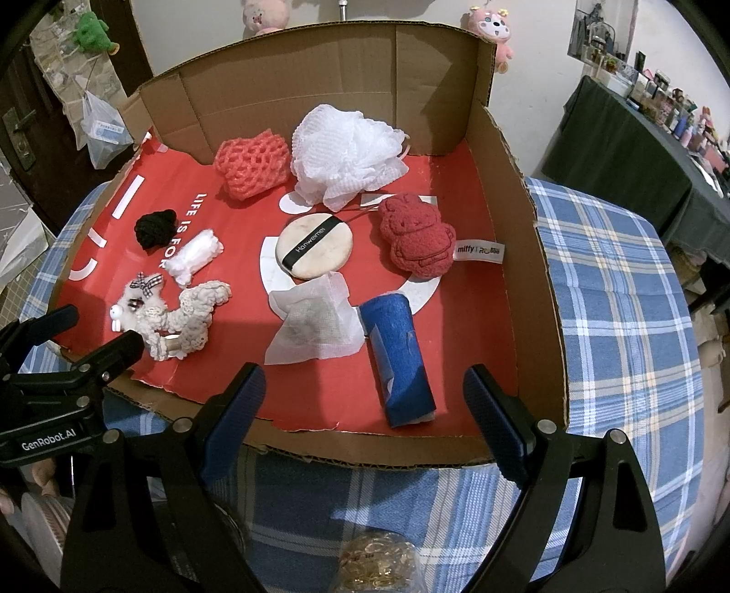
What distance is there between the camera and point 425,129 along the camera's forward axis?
231 mm

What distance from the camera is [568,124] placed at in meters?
0.764

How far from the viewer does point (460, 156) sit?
23.3 cm

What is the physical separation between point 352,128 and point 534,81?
1078mm

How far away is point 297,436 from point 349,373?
51 mm

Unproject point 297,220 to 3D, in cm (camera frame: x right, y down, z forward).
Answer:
(-4.9, -5.4, 20.4)

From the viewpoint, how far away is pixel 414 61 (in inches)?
6.81

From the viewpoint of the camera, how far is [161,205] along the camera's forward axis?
0.238 metres

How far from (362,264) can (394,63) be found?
17.5cm

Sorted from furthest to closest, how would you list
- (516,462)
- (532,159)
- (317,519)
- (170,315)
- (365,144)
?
(532,159) → (365,144) → (170,315) → (317,519) → (516,462)

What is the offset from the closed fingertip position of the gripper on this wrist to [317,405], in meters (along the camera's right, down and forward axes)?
(-0.027, 0.029, 0.020)

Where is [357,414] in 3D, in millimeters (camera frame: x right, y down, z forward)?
(-3, 69, 147)

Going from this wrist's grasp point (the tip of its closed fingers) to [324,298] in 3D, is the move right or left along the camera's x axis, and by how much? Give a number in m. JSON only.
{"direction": "left", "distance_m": 0.023}

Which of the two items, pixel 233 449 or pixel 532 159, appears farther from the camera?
pixel 532 159

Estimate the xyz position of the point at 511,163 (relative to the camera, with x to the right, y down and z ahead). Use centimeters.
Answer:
(8.7, -7.5, 13.6)

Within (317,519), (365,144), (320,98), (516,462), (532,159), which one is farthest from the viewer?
(532,159)

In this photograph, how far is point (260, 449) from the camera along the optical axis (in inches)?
4.11

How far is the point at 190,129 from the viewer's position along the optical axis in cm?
23.5

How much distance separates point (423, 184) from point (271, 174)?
0.447 feet

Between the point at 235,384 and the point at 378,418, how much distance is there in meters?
0.086

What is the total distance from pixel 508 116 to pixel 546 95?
205mm

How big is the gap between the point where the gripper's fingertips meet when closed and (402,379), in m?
0.026

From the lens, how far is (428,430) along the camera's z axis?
13.7cm

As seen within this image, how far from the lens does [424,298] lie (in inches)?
7.16

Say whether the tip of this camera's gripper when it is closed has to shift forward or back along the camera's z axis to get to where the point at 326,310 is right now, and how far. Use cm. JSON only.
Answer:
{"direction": "forward", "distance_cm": 3.0}

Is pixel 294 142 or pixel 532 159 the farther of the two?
pixel 532 159

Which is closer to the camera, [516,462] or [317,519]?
[516,462]
